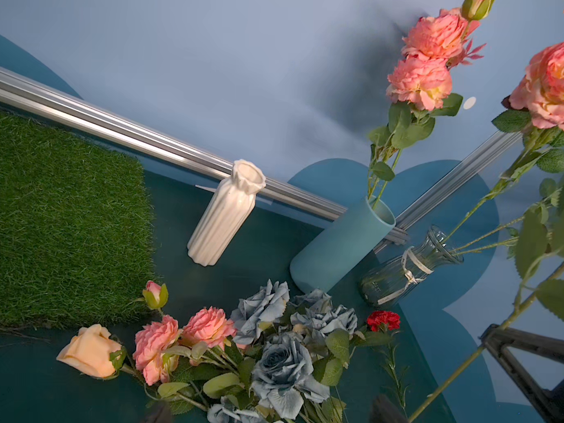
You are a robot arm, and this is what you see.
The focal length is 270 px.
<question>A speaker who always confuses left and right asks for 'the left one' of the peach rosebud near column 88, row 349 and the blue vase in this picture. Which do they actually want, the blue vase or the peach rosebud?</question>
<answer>The blue vase.</answer>
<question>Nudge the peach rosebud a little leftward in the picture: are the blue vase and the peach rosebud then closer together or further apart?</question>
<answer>Further apart.</answer>
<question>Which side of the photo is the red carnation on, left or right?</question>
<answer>Right.</answer>
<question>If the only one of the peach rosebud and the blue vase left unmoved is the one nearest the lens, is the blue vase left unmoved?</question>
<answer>No.</answer>
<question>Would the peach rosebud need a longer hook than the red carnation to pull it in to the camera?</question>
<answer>No.</answer>
